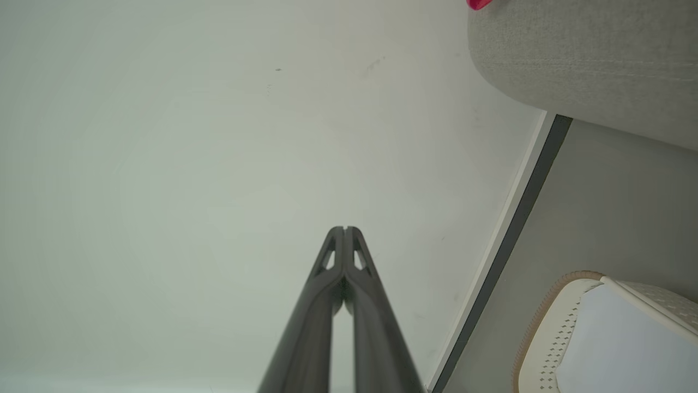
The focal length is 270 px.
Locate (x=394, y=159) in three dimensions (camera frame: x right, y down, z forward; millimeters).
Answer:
(104, -125, 564)

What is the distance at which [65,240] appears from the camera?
60.3 cm

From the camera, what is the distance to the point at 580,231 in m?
0.510

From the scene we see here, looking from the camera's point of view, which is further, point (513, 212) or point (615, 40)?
point (513, 212)

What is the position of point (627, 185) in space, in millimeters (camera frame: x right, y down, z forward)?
(485, -54, 428)

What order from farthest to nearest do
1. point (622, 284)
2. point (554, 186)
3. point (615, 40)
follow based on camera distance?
point (554, 186) > point (622, 284) > point (615, 40)

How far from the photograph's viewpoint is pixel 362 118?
0.522 m

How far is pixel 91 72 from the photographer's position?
1.469 ft

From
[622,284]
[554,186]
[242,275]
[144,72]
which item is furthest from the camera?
[242,275]

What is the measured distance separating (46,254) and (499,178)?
1.102m

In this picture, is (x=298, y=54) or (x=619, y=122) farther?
(x=298, y=54)

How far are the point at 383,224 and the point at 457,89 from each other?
0.321 meters

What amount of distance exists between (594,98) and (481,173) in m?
0.401

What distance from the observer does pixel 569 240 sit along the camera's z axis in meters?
0.533

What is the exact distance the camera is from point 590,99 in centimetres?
20.9

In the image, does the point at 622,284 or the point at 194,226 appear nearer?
the point at 622,284

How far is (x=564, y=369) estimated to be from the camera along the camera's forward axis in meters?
0.444

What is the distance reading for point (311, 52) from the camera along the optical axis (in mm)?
463

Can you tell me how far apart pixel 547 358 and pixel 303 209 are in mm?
550

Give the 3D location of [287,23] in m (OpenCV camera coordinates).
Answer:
(-0.098, -0.327, 0.440)

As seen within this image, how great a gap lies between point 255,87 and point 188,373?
36.23 inches

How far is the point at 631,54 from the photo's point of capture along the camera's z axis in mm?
152

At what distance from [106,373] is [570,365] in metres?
1.287
